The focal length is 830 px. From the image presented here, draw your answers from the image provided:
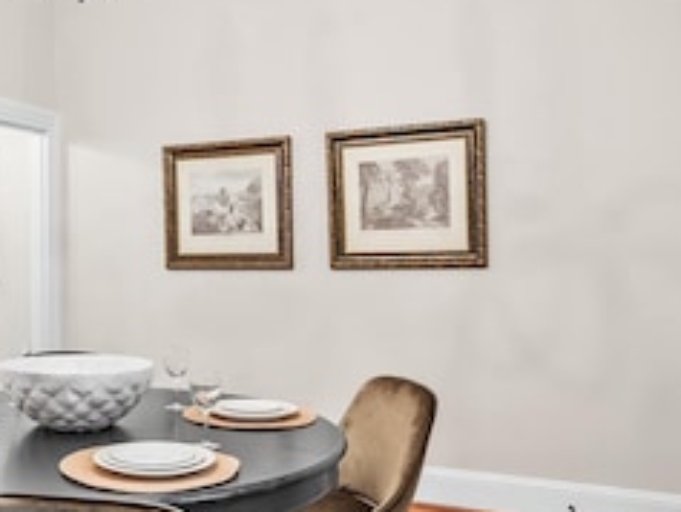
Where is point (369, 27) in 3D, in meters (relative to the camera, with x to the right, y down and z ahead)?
(0.10, -1.14, 4.47)

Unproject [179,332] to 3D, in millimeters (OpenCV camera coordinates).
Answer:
(-944, 442, 4683)

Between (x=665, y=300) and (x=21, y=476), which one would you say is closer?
(x=21, y=476)

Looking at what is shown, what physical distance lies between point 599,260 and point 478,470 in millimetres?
1126

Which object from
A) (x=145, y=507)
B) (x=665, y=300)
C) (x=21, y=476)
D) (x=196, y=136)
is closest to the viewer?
(x=145, y=507)

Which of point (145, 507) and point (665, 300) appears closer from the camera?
point (145, 507)

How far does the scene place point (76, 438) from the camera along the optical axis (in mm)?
1924

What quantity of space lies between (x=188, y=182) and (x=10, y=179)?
5.62 ft

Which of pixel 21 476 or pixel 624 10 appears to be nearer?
pixel 21 476

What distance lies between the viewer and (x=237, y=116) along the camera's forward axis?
4651 mm

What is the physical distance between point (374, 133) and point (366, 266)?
67 cm

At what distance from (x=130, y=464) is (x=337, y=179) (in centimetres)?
301

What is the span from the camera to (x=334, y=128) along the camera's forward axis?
4.48m

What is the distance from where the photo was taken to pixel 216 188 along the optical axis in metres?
4.65

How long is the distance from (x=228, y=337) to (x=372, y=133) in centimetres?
132

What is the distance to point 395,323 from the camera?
4343 mm

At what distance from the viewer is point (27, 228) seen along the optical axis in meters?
5.54

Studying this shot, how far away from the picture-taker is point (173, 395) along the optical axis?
253 centimetres

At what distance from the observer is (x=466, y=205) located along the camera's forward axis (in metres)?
4.27

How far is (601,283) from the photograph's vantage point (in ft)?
13.4

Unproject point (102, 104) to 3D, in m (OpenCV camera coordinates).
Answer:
(-1.44, -0.90, 4.87)

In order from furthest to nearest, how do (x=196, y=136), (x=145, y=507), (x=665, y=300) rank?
(x=196, y=136), (x=665, y=300), (x=145, y=507)

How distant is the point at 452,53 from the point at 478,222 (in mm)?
836
